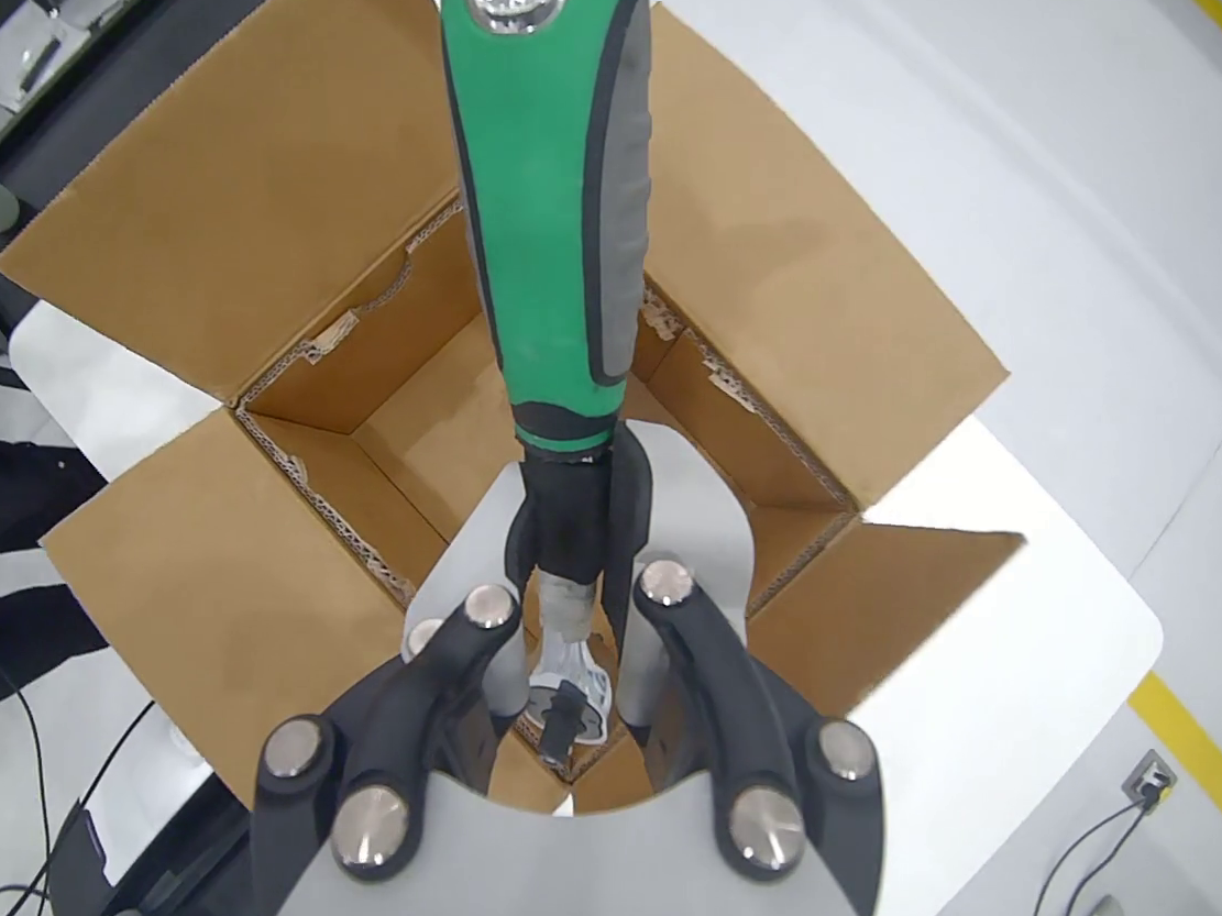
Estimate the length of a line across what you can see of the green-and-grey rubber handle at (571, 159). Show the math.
Physical size ≈ 2.6 cm
Endpoints: (461, 159), (647, 159)
Size in the image = 647 − 461 = 186 px
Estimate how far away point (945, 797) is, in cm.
45.7
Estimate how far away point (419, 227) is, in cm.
31.4
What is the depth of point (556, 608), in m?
0.129
